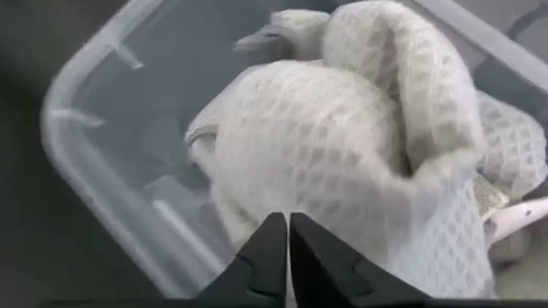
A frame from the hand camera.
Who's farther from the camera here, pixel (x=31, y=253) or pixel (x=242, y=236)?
pixel (x=31, y=253)

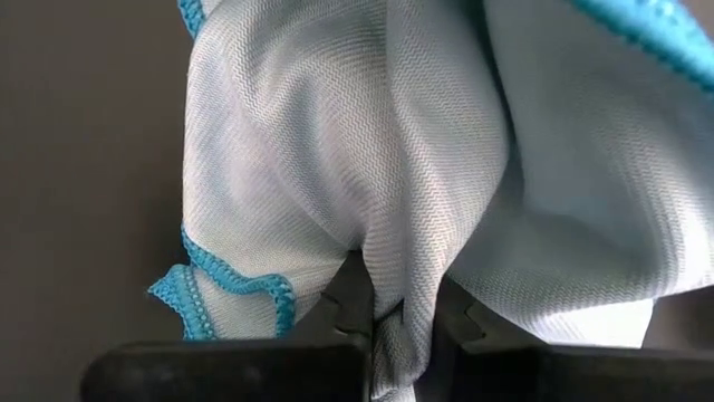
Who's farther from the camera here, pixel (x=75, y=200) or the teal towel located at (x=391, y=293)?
pixel (x=75, y=200)

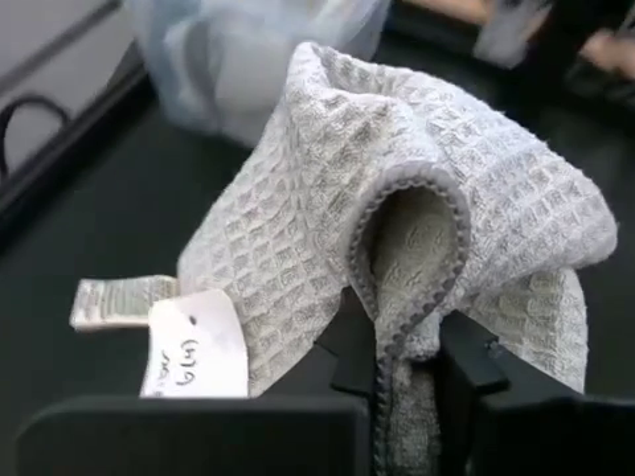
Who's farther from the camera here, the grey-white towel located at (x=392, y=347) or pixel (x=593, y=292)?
pixel (x=593, y=292)

